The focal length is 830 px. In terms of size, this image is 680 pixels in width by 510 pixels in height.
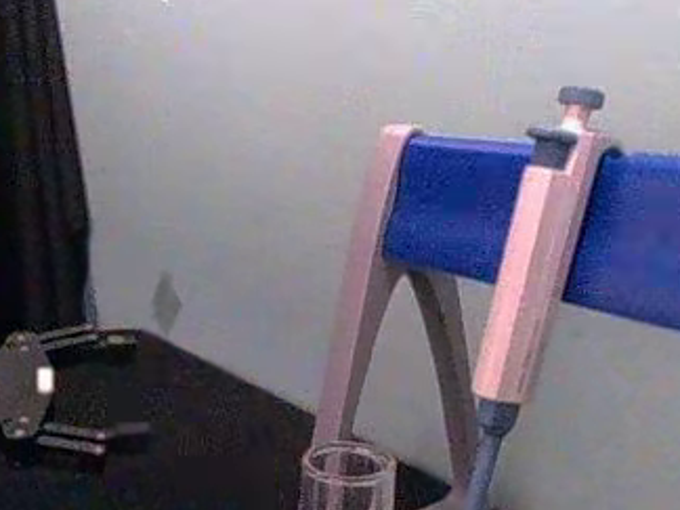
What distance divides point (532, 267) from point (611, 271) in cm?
3.4

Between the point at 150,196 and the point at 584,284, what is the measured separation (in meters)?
0.657

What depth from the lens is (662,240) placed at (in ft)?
1.109

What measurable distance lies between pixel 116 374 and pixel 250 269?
0.631ft

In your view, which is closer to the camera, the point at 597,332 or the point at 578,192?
the point at 578,192

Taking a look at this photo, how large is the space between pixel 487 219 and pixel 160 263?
60.2 cm

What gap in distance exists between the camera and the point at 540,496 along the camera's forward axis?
556 mm

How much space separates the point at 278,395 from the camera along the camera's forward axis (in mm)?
794

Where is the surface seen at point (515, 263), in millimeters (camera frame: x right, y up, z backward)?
(74, -4, -354)

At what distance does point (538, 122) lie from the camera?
1.711ft

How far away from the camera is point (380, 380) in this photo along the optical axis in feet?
2.214

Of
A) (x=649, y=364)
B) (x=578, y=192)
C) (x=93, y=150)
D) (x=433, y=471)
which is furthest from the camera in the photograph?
(x=93, y=150)

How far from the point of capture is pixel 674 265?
0.332 m

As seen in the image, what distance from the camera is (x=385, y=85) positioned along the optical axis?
0.620 m

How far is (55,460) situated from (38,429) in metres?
0.019

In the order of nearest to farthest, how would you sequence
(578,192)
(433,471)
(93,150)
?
(578,192)
(433,471)
(93,150)

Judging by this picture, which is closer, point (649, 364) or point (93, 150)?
point (649, 364)

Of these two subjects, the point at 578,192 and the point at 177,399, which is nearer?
the point at 578,192

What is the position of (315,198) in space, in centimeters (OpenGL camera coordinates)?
(-2.1, 4.7, -70.4)

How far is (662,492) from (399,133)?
262 millimetres

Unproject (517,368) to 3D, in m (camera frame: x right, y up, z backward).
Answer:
(0.076, -0.049, -0.354)

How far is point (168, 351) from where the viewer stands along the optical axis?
919 mm

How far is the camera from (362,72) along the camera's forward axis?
0.636 metres
